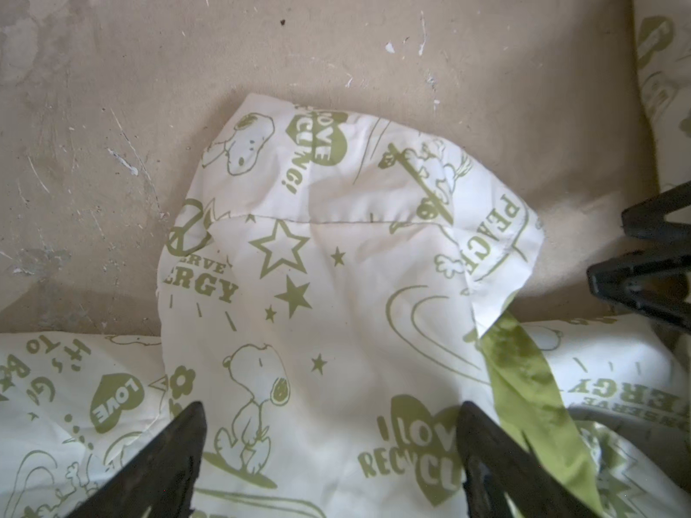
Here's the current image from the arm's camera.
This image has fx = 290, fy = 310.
### Pixel [519, 151] is how far from pixel [598, 101]?
A) 13.2 cm B) 6.7 cm C) 26.0 cm D) 51.1 cm
B

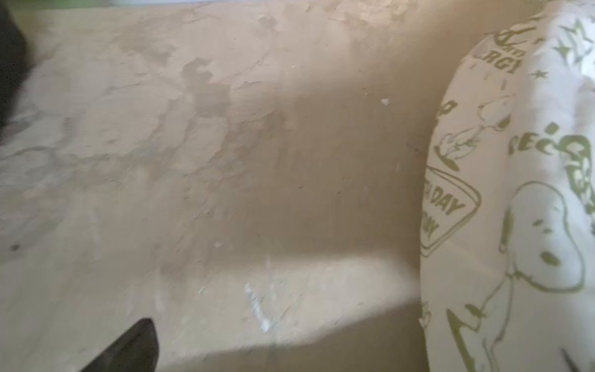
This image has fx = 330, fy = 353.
### Pixel [117, 76] is how far from pixel [274, 323]?
A) 32.0 cm B) 18.7 cm
B

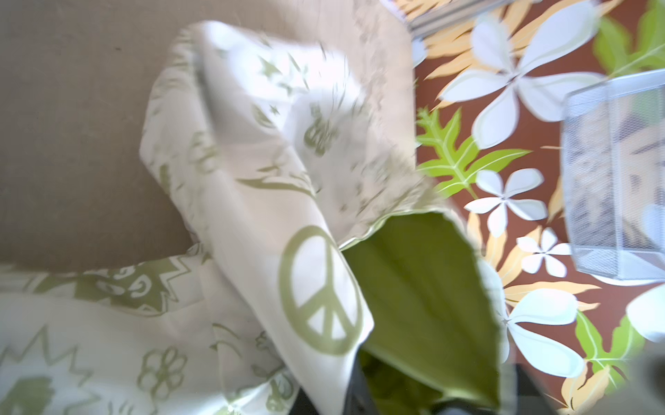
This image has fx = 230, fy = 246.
### Pixel [448, 149] is how far from pixel [484, 247]?
A) 13.1 cm B) 23.7 cm C) 7.3 cm D) 42.9 cm
B

